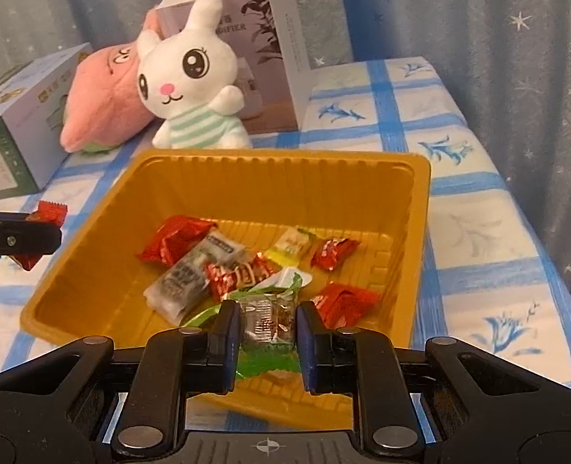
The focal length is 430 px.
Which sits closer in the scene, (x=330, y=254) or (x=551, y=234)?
(x=330, y=254)

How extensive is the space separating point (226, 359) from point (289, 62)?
1.442ft

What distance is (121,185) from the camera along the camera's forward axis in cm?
37.8

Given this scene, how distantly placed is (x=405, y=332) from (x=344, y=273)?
0.392ft

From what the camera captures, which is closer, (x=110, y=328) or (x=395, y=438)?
(x=395, y=438)

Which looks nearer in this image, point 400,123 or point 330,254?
point 330,254

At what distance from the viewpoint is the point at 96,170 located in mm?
549

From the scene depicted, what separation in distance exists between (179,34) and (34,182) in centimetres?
29.9

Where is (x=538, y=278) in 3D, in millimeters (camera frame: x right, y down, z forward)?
(196, 38, 296)

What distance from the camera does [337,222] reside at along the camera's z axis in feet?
1.208

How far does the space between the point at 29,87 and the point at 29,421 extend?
61.4cm

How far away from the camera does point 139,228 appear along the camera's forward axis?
38.9cm

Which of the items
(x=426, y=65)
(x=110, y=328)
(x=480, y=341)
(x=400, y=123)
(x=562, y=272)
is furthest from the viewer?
(x=562, y=272)

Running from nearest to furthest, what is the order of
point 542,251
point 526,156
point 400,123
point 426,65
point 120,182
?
point 542,251 < point 120,182 < point 400,123 < point 426,65 < point 526,156

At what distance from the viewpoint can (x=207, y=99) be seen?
1.359ft

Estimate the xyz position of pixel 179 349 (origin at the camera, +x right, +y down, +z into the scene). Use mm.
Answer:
(-22, 24, 86)

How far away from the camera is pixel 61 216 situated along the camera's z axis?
0.234 meters

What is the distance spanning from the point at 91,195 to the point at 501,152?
2.103 feet

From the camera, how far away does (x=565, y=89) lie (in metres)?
0.526

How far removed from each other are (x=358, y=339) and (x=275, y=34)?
412 millimetres

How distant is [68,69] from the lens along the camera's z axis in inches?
23.51

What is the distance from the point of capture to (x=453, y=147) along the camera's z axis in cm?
42.7

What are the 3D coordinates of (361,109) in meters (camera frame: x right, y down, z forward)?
(0.095, -0.151, 0.522)
